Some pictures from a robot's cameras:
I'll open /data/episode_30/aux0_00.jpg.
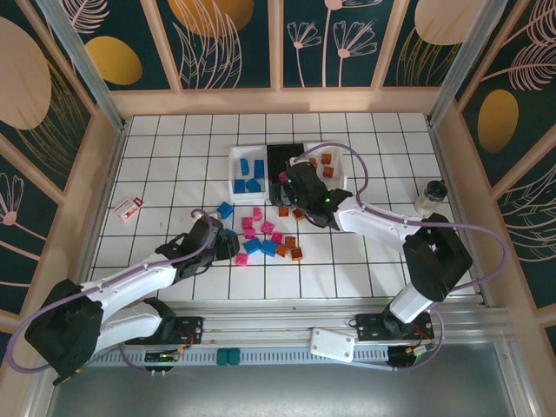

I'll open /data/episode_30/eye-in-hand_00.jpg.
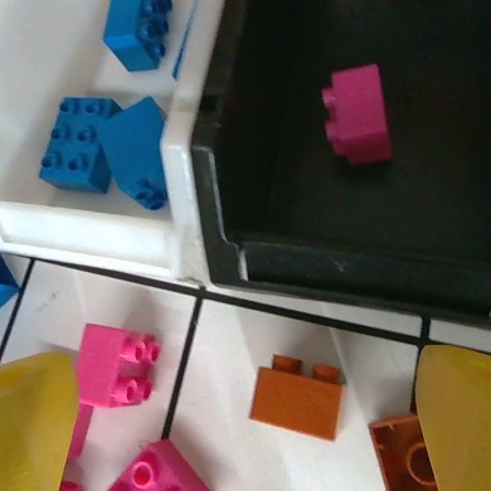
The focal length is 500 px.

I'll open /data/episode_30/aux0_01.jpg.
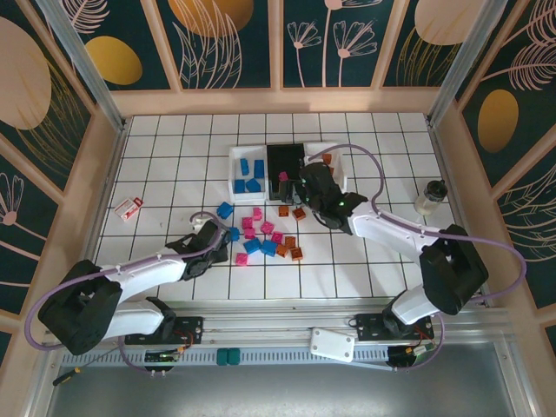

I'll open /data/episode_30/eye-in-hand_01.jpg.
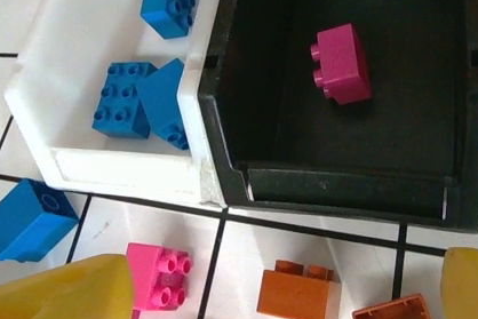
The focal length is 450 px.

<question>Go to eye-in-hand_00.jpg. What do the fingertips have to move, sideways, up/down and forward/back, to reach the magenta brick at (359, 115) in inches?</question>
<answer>Right 2.0 in, then up 0.4 in, then forward 5.1 in.</answer>
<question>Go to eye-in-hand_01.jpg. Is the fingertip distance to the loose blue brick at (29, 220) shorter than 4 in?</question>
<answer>No.</answer>
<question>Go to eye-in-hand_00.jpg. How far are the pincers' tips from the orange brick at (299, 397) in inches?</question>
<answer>Approx. 3.8 in.</answer>
